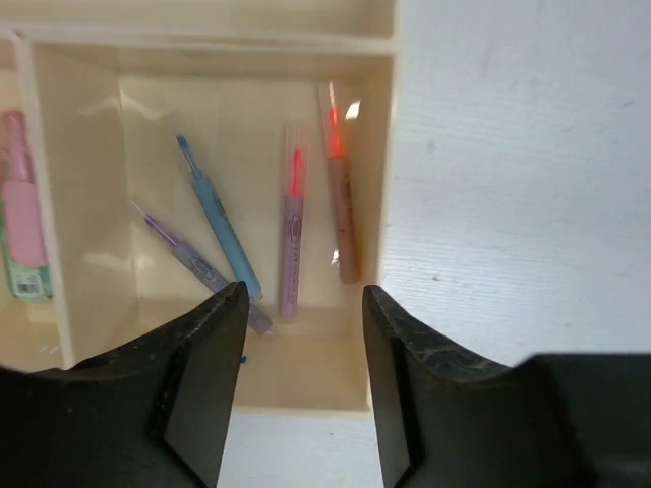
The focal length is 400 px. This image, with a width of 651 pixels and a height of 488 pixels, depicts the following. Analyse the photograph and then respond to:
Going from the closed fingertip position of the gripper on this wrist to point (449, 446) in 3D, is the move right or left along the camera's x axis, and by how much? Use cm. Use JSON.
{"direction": "right", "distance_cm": 2.5}

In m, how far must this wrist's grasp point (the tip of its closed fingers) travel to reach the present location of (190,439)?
0.070

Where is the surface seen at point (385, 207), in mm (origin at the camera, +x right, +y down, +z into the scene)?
(29, -17, 173)

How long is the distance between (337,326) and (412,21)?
0.183 meters

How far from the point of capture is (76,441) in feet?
0.175

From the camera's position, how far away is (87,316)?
0.204 m

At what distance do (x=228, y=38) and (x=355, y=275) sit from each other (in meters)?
0.144

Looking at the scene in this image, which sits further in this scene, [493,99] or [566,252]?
[566,252]

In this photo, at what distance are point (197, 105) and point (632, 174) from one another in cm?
25.6

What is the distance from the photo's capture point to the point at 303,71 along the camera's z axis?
20.0 cm

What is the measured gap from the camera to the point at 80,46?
16.0 cm

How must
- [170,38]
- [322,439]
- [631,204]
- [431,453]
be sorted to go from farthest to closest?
[322,439]
[631,204]
[170,38]
[431,453]

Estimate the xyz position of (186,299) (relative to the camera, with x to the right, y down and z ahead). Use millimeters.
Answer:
(-84, 33, 256)

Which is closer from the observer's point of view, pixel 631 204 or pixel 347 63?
pixel 347 63

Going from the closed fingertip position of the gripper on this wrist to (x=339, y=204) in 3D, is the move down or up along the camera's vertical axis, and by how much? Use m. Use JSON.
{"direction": "up", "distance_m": 0.042}

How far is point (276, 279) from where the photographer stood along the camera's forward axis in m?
0.252

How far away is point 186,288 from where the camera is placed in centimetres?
25.5

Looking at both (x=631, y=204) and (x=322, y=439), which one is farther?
(x=322, y=439)

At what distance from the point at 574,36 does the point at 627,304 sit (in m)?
0.168

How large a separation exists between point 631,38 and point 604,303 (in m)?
0.155

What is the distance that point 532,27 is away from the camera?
0.700ft

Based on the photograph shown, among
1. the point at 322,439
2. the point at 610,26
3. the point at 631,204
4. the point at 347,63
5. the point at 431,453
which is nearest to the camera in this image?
the point at 431,453

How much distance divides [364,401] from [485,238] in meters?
0.123

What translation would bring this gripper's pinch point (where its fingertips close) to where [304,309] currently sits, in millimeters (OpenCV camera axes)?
(-3, 23, 108)

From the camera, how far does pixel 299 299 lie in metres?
0.255

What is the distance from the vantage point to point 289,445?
28.8cm

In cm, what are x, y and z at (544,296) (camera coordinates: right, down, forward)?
(14.5, 3.1, 25.4)
